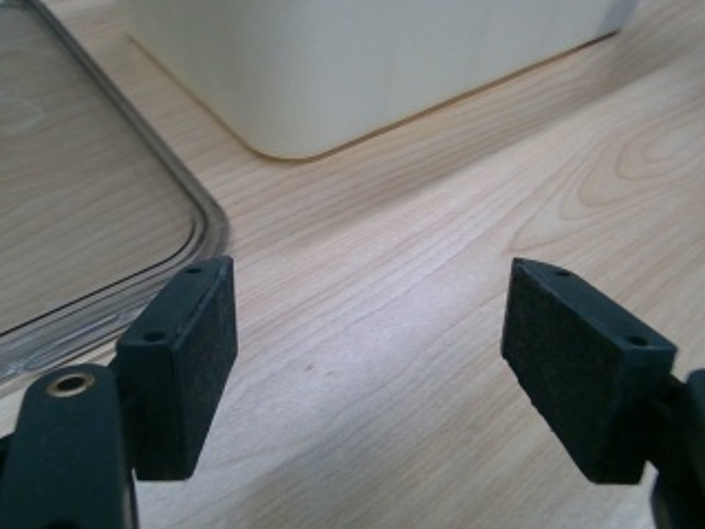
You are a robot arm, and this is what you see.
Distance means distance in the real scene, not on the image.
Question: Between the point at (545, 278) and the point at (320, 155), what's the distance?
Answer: ~141 millimeters

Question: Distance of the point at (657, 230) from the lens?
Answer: I'd estimate 192 millimeters.

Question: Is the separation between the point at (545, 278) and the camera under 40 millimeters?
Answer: No.

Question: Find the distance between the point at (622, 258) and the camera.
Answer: That's 180 millimeters.

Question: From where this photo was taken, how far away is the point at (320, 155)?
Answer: 211 millimeters, roughly.

